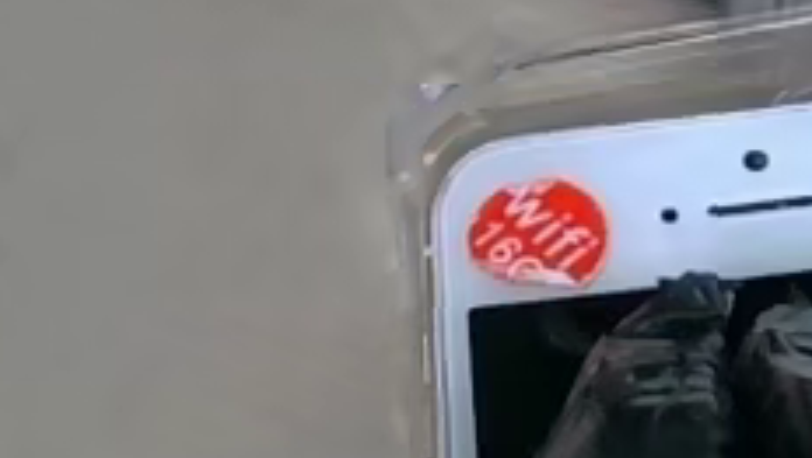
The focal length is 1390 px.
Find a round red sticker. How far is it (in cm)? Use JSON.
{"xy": [540, 232], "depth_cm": 11.7}
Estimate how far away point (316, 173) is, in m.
0.127
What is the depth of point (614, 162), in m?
0.120
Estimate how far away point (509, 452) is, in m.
0.108
